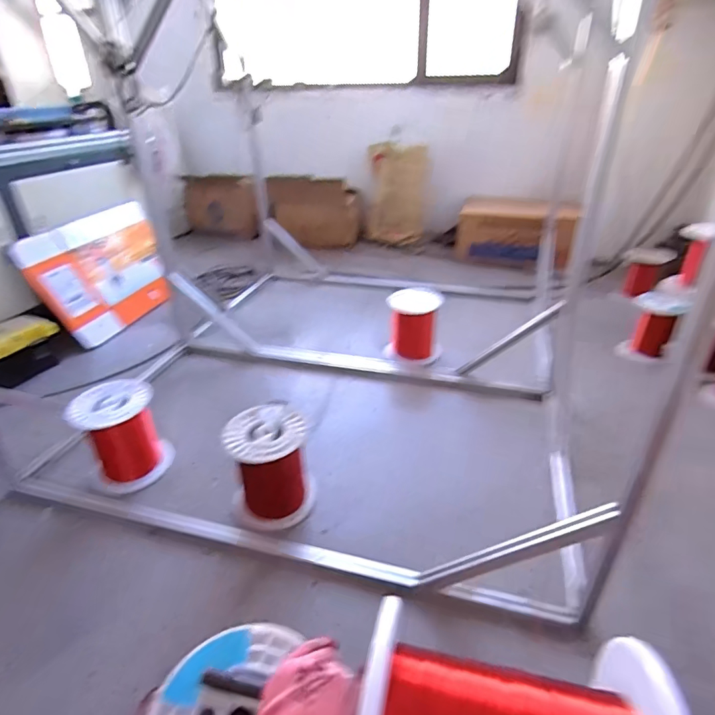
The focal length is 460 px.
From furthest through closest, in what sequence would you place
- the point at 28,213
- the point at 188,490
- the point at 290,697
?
the point at 28,213, the point at 188,490, the point at 290,697

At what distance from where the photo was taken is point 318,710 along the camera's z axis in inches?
15.64

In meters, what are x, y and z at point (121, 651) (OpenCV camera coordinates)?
(-0.444, 0.554, 0.867)

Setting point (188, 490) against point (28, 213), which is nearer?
point (188, 490)

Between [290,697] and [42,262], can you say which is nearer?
[290,697]

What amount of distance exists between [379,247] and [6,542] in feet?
7.574

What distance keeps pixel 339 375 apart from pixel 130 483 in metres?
0.759

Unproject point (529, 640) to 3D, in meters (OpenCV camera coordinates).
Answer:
(0.329, 0.541, 0.881)

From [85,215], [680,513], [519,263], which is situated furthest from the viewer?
[519,263]

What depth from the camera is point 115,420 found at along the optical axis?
114.0cm

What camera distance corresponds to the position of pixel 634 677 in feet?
1.260

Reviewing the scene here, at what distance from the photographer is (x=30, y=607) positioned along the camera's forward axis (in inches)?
36.88

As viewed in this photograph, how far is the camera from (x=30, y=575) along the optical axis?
98.9 centimetres

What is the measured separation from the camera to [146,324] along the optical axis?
2.038 m

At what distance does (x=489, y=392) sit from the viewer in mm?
1617

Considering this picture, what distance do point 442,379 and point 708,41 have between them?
5.116 ft

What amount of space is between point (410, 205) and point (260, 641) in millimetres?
2624

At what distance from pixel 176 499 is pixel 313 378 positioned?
612 mm

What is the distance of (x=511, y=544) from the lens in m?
0.875

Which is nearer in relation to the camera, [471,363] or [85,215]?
[471,363]

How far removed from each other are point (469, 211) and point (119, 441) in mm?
2141

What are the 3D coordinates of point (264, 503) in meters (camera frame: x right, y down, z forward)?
(-0.229, 0.361, 1.141)

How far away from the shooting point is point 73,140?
6.475 ft
